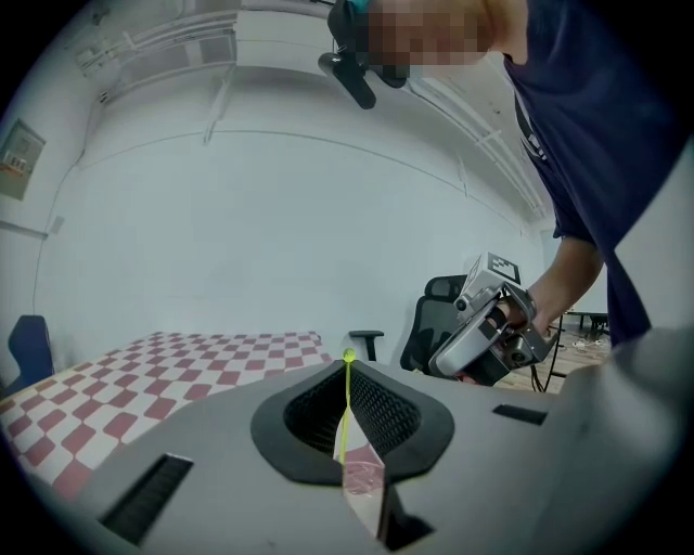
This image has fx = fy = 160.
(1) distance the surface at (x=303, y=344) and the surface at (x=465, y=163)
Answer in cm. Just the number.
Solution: 283.5
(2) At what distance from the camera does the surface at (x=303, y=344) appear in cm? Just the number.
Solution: 70.8
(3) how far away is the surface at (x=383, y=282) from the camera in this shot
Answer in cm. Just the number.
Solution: 114.5
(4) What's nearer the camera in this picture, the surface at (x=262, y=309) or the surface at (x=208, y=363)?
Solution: surface at (x=208, y=363)
